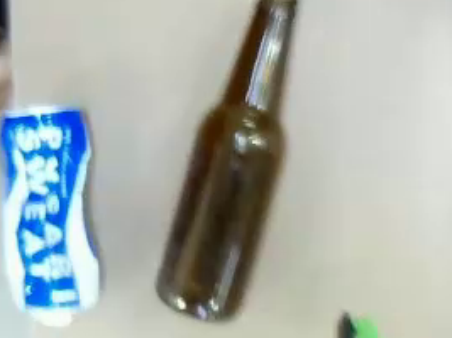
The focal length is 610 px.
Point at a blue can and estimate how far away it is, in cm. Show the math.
Location: (53, 266)
Endpoints: (41, 107), (56, 324)
Size in pixels = sqrt((56 - 41)**2 + (324 - 107)**2) = 218 px
Physical size ~ 13.5 cm
Depth = focal length * physical size / size in pixels = 610 * 13.5 / 218 = 37.8 cm
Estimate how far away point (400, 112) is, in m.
0.349
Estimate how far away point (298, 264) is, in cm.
37.2
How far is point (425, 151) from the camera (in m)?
0.347
